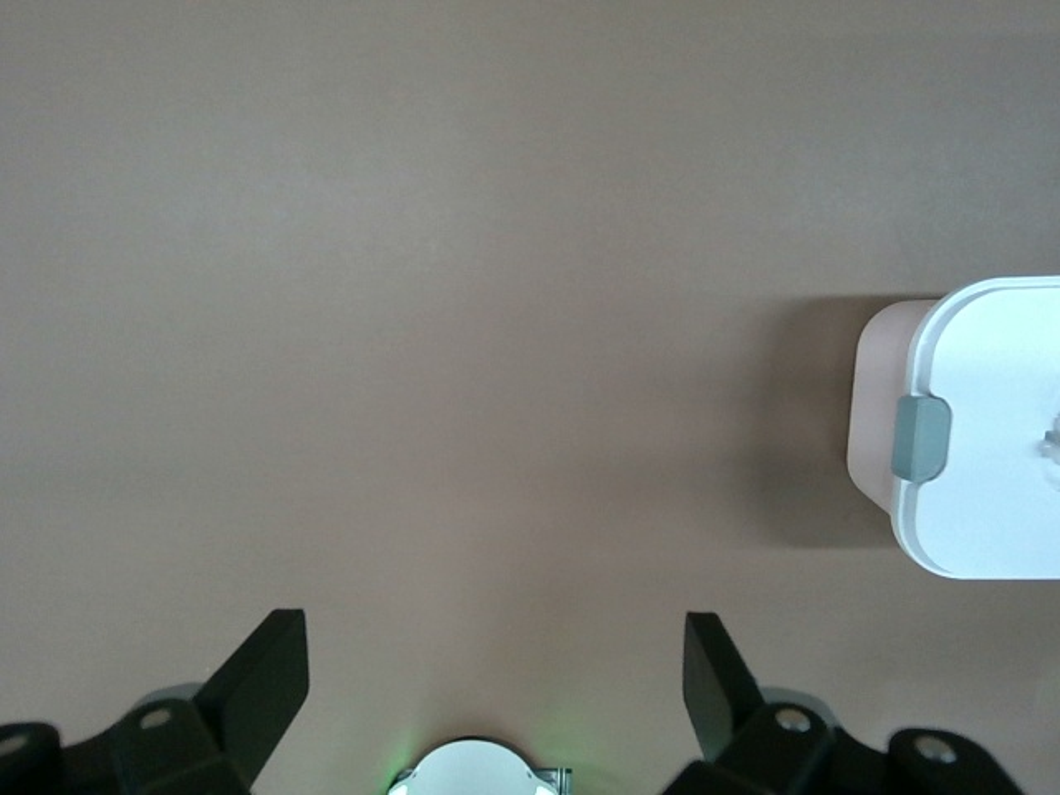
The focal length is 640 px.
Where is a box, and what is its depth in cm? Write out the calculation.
Pixel: (994, 481)
Endpoints: (954, 292), (954, 577)
Size in the image = 577 − 292 = 285 px
True size ≈ 22.1 cm
Distance from the camera = focal length × true size / size in the image = 640 × 22.1 / 285 = 49.6 cm
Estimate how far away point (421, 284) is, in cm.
60.2
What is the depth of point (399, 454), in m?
0.63
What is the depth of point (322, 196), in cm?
58.5
